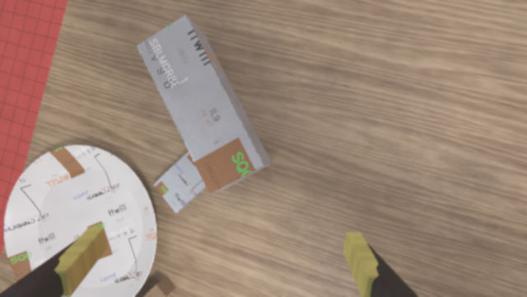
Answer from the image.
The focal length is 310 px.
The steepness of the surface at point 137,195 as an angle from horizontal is 32 deg.
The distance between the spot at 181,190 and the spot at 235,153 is 10.2 centimeters.
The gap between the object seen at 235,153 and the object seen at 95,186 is 8.3 centimeters.
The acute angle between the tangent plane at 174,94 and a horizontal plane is 0 deg.
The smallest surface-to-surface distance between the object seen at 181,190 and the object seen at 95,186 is 1.2 centimeters.
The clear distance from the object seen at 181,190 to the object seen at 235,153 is 0.5 centimeters.
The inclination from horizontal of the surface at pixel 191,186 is 0 deg.
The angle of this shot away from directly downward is 10 deg.
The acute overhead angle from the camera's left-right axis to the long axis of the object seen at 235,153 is 62 deg.
